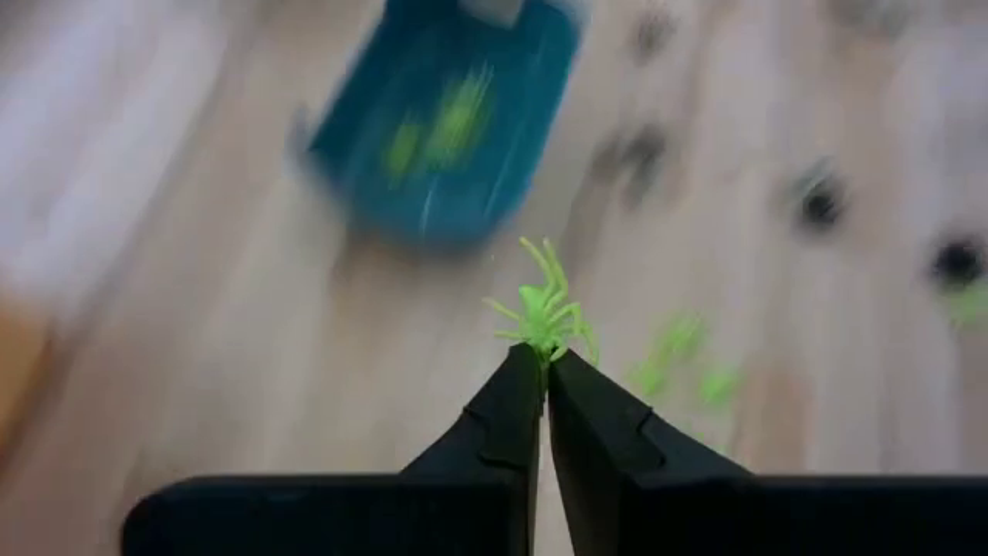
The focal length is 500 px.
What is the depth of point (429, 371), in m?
0.24
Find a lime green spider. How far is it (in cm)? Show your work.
Position in the image: (460, 118)
Opposite edges: (440, 108), (484, 123)
Size in pixels = sqrt((484 - 440)**2 + (123 - 108)**2) = 46 px
Real size ~ 2.6 cm
Distance = focal length * real size / size in pixels = 500 * 2.6 / 46 = 28.3 cm
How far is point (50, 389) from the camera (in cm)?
21.2
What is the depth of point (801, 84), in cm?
34.2
